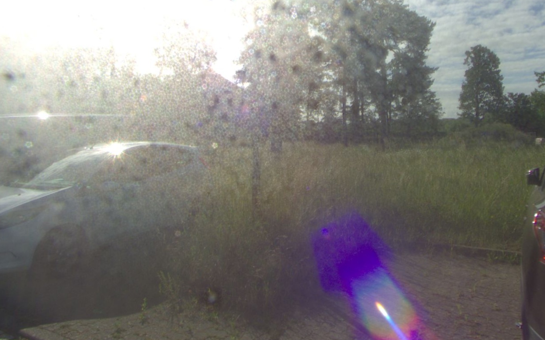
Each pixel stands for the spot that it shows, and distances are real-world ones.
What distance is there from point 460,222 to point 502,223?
0.56m

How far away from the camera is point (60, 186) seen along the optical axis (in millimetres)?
5324

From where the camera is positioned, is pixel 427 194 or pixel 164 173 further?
pixel 427 194

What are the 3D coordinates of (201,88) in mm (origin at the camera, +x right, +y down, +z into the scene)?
(-10133, -11107, 61490)

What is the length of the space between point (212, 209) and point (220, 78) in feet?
195

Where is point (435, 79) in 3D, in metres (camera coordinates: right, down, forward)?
(17.91, -9.54, 47.22)

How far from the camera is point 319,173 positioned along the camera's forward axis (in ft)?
18.8

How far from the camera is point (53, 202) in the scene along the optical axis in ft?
16.8

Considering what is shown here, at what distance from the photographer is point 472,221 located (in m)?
6.48

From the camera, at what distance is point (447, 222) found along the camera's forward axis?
6.53 metres

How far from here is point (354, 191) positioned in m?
7.42

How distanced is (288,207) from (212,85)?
59830 mm

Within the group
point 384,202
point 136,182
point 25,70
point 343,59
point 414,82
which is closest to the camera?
point 136,182

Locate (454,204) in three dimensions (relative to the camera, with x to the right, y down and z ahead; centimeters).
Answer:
(296, 53, 710)

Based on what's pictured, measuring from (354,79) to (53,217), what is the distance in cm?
5189

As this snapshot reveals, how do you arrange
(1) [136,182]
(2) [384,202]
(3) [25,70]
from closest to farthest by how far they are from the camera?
(1) [136,182], (2) [384,202], (3) [25,70]

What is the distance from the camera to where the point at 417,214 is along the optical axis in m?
6.95

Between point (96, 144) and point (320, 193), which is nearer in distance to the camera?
point (320, 193)

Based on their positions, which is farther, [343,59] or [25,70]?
[343,59]

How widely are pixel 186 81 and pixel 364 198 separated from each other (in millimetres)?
62231

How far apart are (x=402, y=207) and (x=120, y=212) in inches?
170

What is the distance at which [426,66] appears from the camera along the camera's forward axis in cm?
4458

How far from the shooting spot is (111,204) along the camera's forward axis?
566cm
